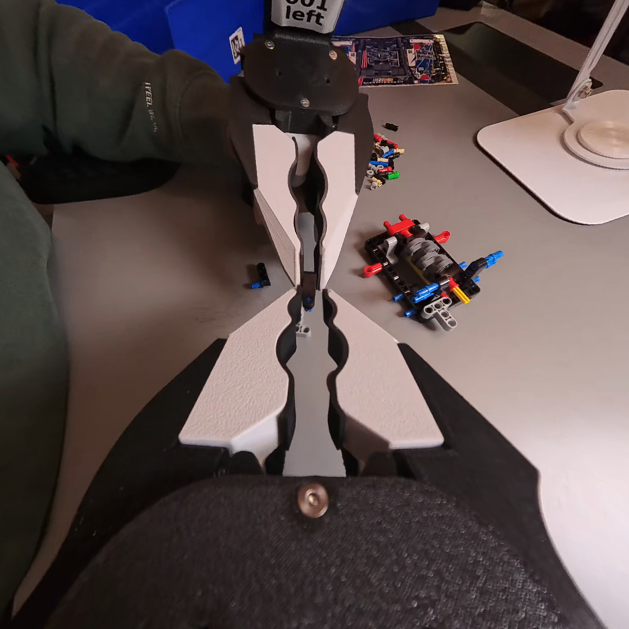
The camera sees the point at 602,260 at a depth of 22.4 cm.
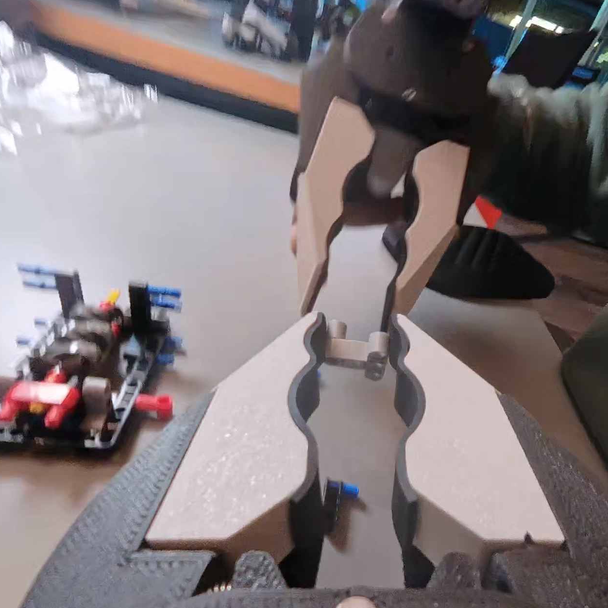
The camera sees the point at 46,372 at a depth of 18.1 cm.
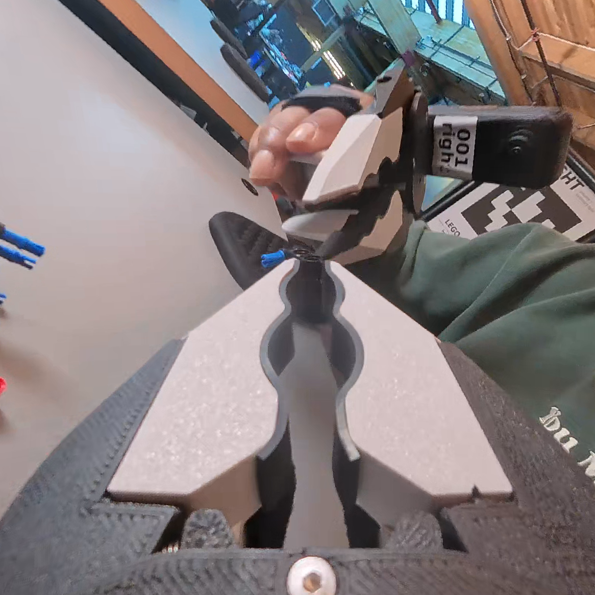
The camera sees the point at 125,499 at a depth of 6.4 cm.
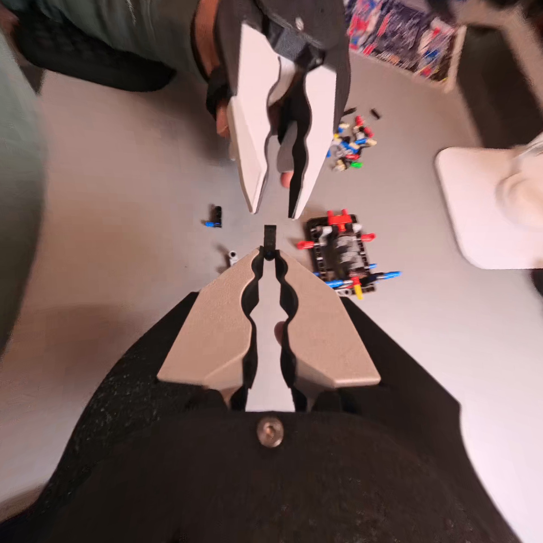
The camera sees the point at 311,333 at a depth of 7.7 cm.
